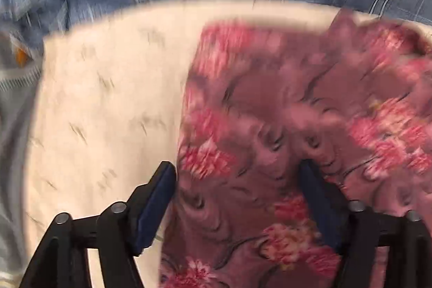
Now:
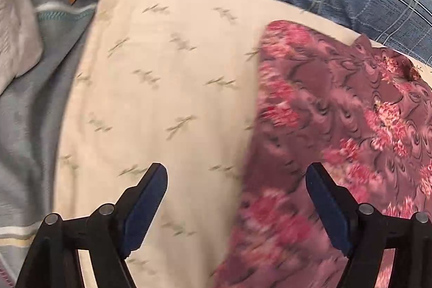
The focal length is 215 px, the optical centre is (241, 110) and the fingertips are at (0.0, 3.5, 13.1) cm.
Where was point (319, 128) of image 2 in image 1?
[268, 171]
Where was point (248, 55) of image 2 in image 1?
[181, 80]
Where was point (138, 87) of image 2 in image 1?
[72, 144]
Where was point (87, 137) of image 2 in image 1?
[43, 195]
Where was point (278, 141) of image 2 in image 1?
[199, 200]
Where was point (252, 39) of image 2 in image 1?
[187, 57]
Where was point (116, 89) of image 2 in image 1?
[59, 147]
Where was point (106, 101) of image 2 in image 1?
[52, 161]
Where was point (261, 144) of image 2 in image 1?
[178, 206]
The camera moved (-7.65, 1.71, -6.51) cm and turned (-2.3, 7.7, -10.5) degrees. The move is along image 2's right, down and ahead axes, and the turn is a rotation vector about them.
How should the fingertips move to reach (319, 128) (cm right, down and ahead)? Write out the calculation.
In image 1: (268, 171)
Lens distortion: small
Corrected for the turn = (268, 171) rotated by (2.3, -7.7, 10.5) degrees = (228, 163)
Disparity in x = 228 - 319 = -91 px
Pixels from centre = 228 - 241 = -13 px
Depth = (focal length * move right - pixels from centre * move ahead) / disparity = (215 * (-7.65) - (-13) * (-6.51)) / (-91) = (-1644.75 - 84.63) / (-91) = -1729.38 / (-91) = 19.0 cm
Right of the camera ≈ 7.3 cm
Down from the camera ≈ 1.6 cm
Offset = (right, down, depth) - fingertips = (7.3, 1.6, 19.0) - (0.0, 3.5, 13.1) = (7.3, -1.9, 5.9) cm
Between the fingers? no
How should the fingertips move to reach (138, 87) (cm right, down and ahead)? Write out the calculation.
In image 1: (72, 144)
Lens distortion: too large to triangulate
Depth ≈ 19.7 cm
Right of the camera ≈ -10.3 cm
Down from the camera ≈ -2.3 cm
Offset = (right, down, depth) - fingertips = (-10.3, -2.3, 19.7) - (0.0, 3.5, 13.1) = (-10.3, -5.8, 6.6) cm
Between the fingers? no
